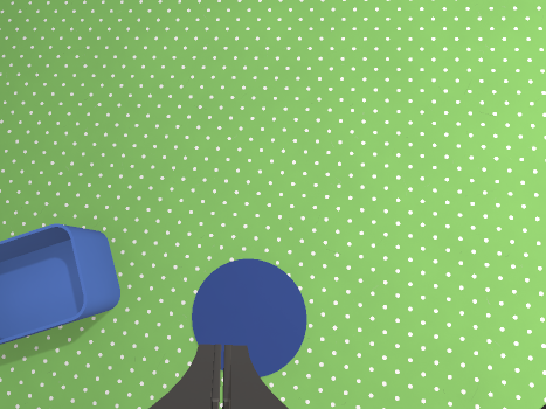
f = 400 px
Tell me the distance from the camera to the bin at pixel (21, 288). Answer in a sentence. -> It's about 37.4cm away.
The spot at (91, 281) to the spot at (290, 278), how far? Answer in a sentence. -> My estimate is 17.2cm.
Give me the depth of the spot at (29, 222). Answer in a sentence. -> That's 38.7cm.
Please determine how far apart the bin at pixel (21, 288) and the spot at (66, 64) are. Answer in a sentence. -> The distance is about 23.6cm.
